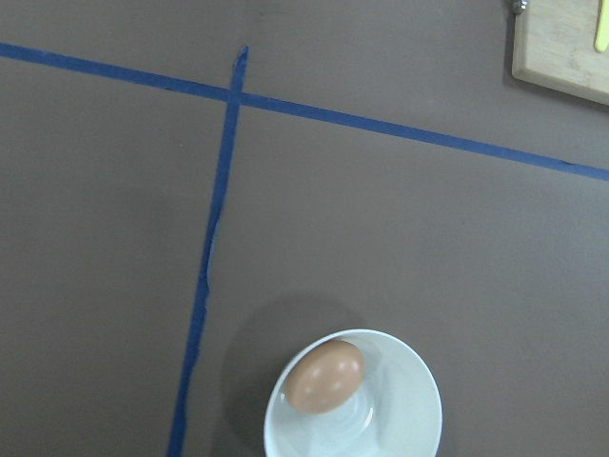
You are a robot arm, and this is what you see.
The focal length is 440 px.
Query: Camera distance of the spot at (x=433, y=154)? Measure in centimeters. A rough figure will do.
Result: 37 cm
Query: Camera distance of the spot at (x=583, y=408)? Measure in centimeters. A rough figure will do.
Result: 38 cm
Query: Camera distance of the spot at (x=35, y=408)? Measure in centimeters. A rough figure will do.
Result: 28 cm
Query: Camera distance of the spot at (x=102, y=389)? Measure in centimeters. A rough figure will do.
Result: 29 cm
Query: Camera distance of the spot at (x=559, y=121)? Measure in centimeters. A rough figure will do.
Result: 40 cm
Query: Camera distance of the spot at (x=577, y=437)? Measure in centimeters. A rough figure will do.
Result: 38 cm
